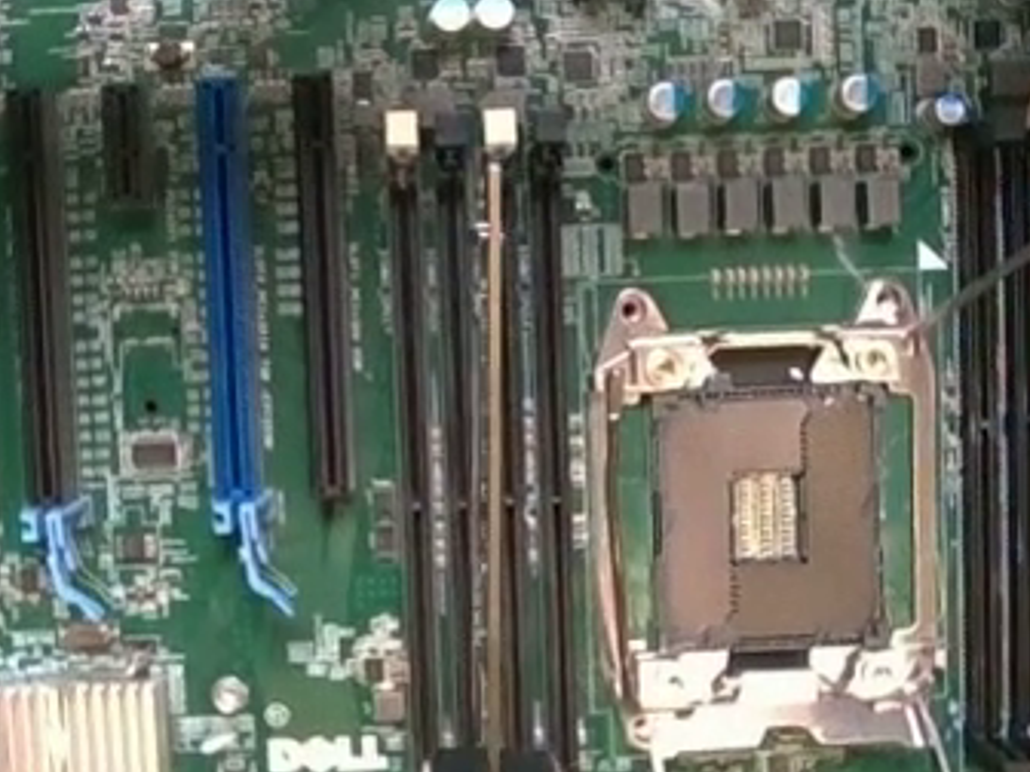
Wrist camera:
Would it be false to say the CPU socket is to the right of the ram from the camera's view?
no

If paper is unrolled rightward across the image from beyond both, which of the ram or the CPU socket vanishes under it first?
the ram

